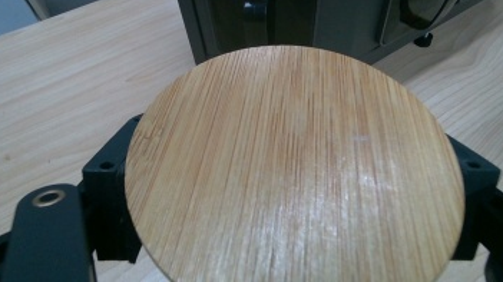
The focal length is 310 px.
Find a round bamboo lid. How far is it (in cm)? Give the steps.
Pixel: (294, 176)
Opposite edges: (128, 162), (458, 164)
Apparent size = √((458 - 128)² + (164 - 162)²) = 330 px
Real size ≈ 7.3 cm
Distance from the camera = focal length × real size / apparent size = 310 × 7.3 / 330 = 6.9 cm
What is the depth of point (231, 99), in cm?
8.1
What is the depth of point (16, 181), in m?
0.262
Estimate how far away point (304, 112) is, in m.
0.077
